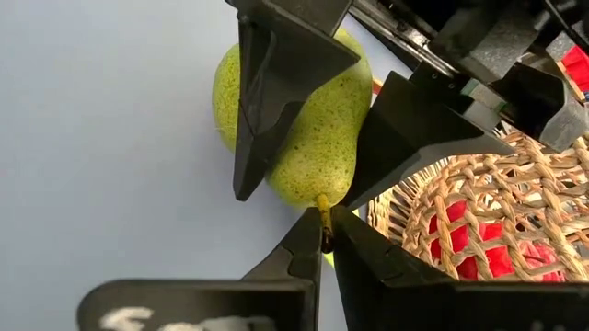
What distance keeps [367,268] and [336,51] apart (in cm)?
5.6

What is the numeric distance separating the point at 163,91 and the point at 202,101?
0.094 ft

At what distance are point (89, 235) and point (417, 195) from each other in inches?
13.09

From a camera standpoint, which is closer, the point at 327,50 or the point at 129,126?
the point at 327,50

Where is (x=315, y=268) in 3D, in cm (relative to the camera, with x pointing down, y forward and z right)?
(2.1, 6.2, 0.4)

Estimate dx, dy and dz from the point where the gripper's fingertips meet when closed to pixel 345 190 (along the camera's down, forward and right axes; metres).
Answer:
(-0.008, 0.017, 0.011)

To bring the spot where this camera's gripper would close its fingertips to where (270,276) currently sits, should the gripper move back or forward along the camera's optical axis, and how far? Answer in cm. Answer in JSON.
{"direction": "back", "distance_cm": 5.1}

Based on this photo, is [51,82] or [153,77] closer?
[51,82]

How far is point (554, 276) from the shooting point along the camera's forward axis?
16.8cm

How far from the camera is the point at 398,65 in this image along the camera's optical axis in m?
0.449

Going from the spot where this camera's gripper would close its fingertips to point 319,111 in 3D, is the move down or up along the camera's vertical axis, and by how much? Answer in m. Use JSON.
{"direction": "up", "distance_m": 0.040}

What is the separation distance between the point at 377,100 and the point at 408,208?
0.237 metres

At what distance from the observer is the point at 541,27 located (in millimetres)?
85

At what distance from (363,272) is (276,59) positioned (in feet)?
0.199

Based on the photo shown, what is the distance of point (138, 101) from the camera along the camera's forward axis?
203 mm

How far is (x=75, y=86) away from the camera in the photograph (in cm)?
18.2

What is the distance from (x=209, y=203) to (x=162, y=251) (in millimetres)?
44

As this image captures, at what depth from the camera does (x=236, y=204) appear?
0.225 meters

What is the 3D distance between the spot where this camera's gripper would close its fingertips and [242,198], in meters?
0.039

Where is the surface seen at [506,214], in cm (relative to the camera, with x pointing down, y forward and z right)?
(3.2, 19.6, 14.0)

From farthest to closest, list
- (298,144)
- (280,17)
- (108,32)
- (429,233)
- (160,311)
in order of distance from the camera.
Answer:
(429,233), (108,32), (298,144), (280,17), (160,311)

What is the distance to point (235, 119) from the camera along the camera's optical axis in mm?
130

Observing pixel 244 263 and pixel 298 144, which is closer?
pixel 298 144

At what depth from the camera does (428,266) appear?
0.208ft

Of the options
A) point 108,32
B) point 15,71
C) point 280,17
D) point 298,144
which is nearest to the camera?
point 280,17

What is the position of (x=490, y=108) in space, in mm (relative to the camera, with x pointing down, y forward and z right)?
(-24, 119, 79)

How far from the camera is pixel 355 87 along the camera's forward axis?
123mm
